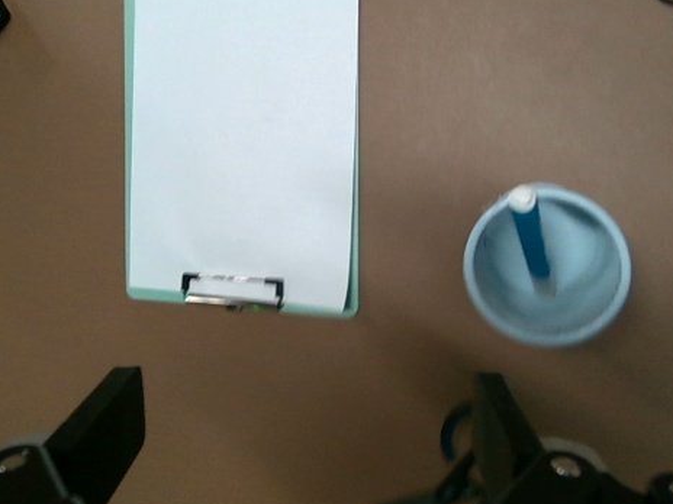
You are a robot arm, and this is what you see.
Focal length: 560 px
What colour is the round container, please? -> Light blue.
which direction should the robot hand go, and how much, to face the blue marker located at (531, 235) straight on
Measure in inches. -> Right by 4.6 in, up by 0.4 in.
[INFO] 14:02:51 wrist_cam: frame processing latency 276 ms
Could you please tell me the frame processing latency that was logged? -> The logged frame processing latency was 276 ms.
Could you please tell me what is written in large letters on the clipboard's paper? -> Nothing; the paper is blank.
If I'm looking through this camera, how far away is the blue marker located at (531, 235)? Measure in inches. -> 12.8 in.
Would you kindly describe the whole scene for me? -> A clipboard holding white paper lies on a brown surface, with a round container to its right that has a marker-like object standing in it. Dark gripper parts are visible along the bottom edge of the photo.
